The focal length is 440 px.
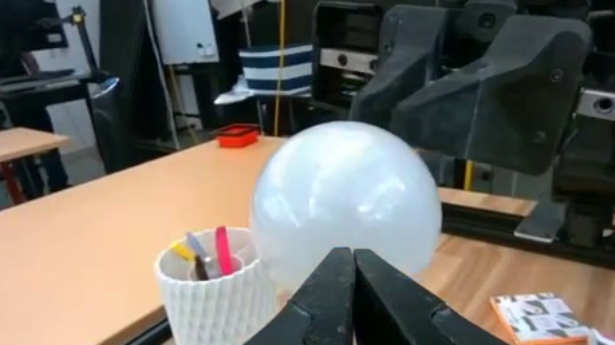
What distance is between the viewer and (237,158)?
4.100 ft

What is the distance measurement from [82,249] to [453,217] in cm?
66.0

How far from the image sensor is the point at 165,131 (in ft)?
12.295

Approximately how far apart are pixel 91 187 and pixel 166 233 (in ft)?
1.528

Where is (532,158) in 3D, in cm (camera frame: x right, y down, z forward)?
(8.8, -0.5, 17.1)

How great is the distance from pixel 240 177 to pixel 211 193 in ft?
0.349

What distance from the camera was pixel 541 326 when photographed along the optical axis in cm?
45.3

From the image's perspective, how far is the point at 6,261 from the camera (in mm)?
770

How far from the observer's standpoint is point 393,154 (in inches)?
4.64

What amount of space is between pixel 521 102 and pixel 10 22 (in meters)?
2.881

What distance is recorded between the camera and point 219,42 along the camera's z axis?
3600mm

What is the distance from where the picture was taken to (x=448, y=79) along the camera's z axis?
5.73 inches

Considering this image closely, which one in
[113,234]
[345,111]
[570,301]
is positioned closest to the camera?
[345,111]

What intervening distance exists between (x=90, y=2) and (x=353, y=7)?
4243 millimetres

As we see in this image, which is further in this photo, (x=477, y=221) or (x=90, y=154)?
(x=90, y=154)

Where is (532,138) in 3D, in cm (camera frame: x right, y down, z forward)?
(8.7, -1.3, 16.8)

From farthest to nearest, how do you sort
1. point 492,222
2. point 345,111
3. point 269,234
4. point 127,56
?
1. point 127,56
2. point 492,222
3. point 345,111
4. point 269,234

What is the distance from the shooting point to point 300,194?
112 mm

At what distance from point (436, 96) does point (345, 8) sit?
11.0cm

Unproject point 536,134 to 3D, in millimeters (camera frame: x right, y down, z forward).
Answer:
(88, -15, 167)

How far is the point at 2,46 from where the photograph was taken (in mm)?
2346

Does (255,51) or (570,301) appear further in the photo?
(255,51)

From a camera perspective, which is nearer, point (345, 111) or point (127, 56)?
point (345, 111)
